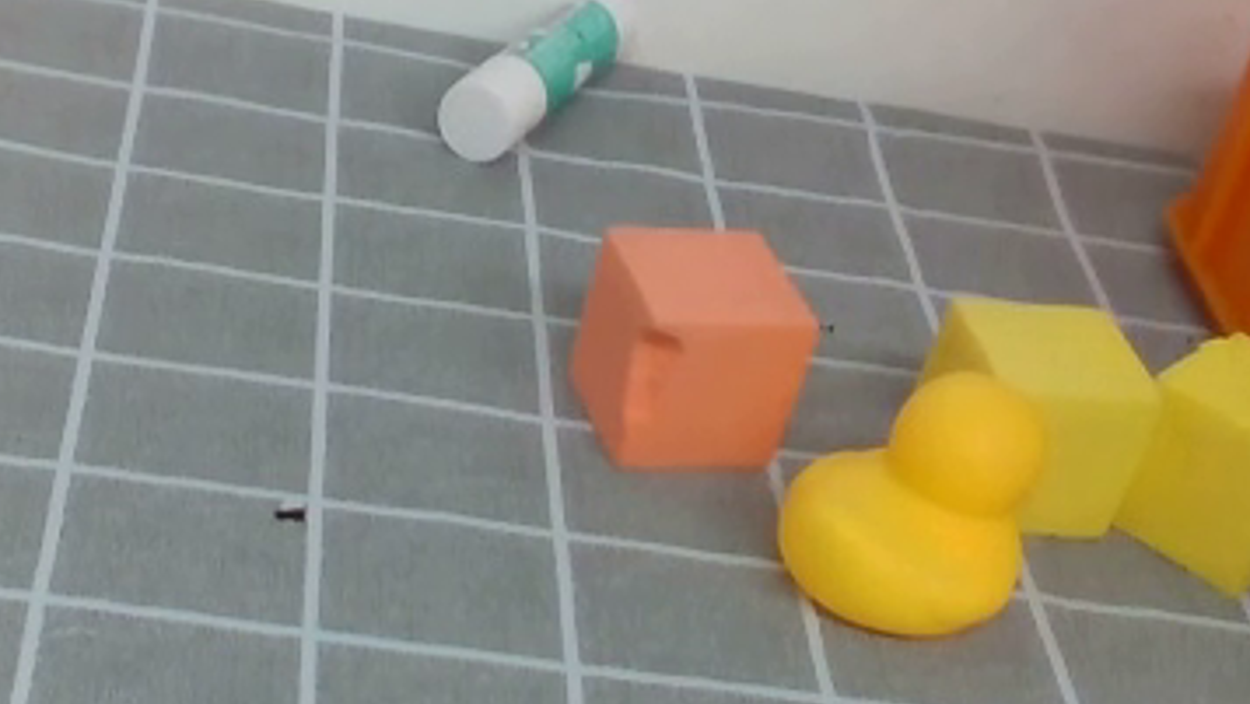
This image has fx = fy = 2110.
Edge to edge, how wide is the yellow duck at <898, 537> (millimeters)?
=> About 43 millimetres.
